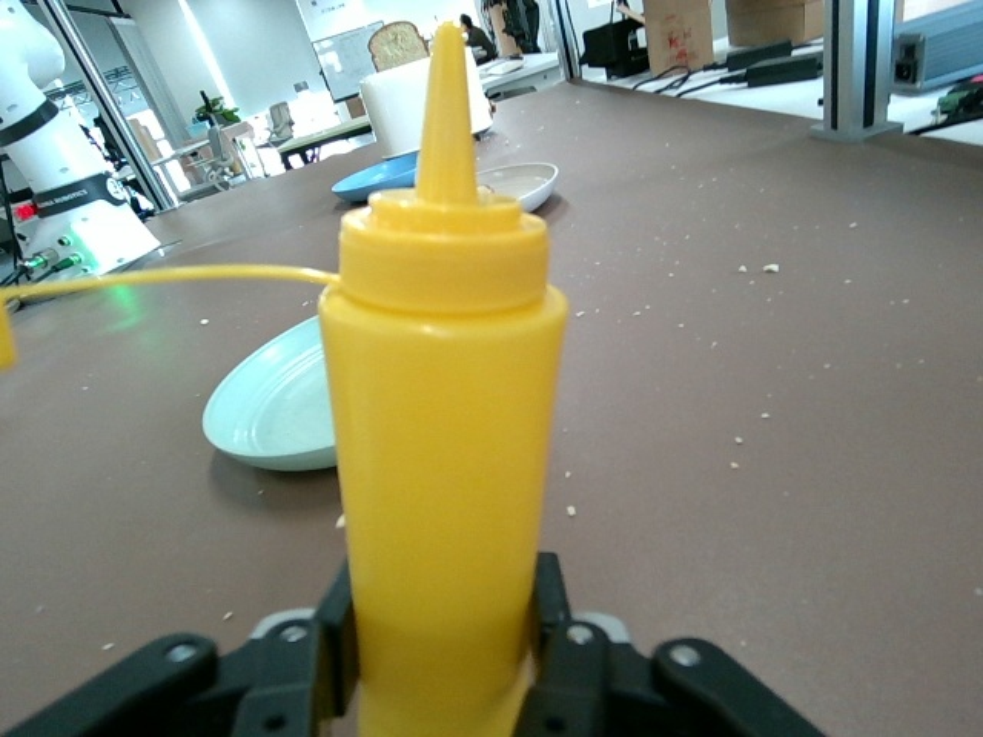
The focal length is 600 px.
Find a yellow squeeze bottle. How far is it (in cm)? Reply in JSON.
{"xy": [446, 318], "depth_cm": 8.9}
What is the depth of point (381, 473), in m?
0.10
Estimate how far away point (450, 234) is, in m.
0.09
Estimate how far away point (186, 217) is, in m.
1.37
